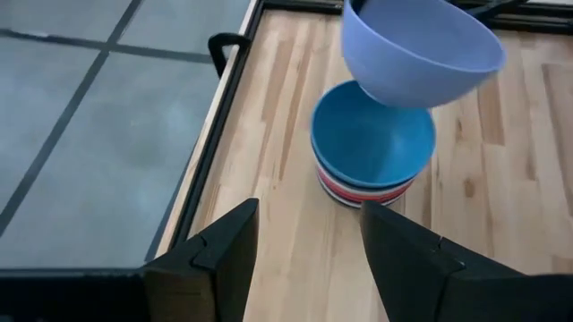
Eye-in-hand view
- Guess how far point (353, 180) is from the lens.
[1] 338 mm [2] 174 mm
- [1] 338 mm
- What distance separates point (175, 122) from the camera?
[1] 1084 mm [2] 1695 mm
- [2] 1695 mm
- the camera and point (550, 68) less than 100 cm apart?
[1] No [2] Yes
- [2] Yes
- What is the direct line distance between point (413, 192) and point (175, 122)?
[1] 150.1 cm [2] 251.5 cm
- [1] 150.1 cm
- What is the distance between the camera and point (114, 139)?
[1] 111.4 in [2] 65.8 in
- [2] 65.8 in
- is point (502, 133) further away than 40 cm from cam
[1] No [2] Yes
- [2] Yes
